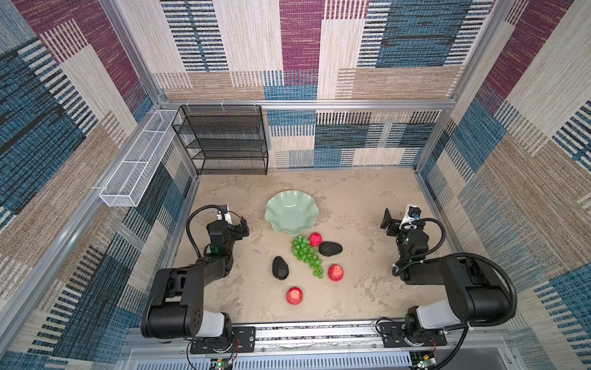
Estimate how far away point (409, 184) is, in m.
1.170
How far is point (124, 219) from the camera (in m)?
0.767
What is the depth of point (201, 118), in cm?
103.4
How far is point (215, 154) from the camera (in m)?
1.189
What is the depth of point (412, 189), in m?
1.148
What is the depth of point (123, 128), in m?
0.773
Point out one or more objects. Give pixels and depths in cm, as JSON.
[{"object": "black wire mesh shelf", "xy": [219, 139], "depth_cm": 112.6}, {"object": "white wire mesh basket", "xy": [125, 188], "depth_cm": 71.2}]
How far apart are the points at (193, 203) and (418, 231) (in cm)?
96.2
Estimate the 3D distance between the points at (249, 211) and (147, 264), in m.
0.432
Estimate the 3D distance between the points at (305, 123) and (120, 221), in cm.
79.7
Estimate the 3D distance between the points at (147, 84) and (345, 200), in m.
0.938
